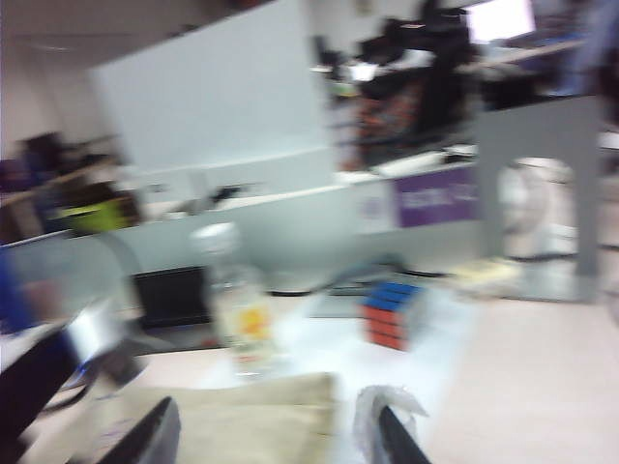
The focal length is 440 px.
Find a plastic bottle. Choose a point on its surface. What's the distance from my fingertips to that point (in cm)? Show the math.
Where the fingertips would meet: at (273, 401), depth ≈ 9.6 cm
Plastic bottle: at (235, 289), depth ≈ 51.7 cm
Ahead = object depth − fingertip depth = 51.7 − 9.6 = 42.1 cm
Right of the fingertips ≈ -8.5 cm
Down from the fingertips ≈ 3.2 cm
Straight-line distance = √(ahead² + right² + down²) = √(42.1² + (-8.5)² + 3.2²) = 43.1 cm
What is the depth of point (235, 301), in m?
0.516
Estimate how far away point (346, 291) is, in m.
0.683
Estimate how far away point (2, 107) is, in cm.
388.3
